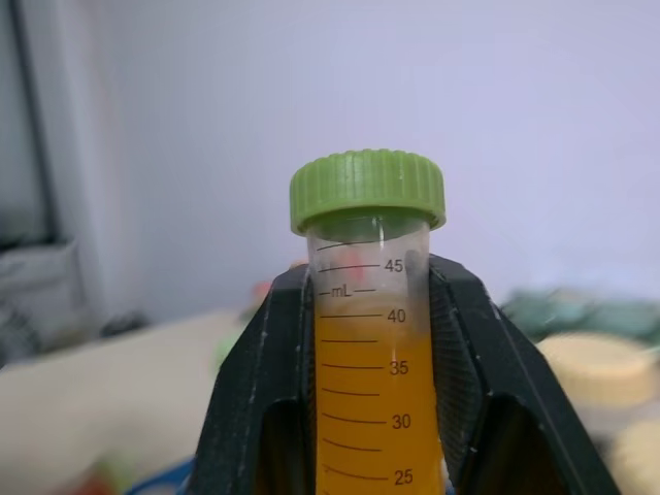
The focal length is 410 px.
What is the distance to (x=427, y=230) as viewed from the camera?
0.09 meters

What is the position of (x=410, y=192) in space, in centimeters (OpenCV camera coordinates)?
(1.7, -1.1, 7.9)

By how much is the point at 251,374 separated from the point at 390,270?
34 millimetres

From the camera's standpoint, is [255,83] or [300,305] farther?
[255,83]

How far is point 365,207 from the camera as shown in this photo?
0.08 m

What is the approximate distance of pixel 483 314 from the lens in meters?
0.07

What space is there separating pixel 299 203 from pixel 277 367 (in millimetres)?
36

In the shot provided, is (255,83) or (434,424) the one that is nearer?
(434,424)

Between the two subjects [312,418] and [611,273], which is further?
[611,273]

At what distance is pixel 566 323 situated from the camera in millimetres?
375

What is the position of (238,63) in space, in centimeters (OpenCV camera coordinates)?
(-18.1, -39.3, 86.9)

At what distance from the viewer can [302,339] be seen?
70mm

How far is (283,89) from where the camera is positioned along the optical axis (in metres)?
0.81

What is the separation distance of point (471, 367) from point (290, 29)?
85.4cm

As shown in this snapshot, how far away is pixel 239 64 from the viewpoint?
2.845ft

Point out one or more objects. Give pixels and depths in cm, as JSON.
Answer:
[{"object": "green cap", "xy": [367, 188], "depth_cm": 7.8}]

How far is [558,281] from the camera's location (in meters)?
0.51

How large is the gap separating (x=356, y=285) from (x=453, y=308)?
0.74 inches
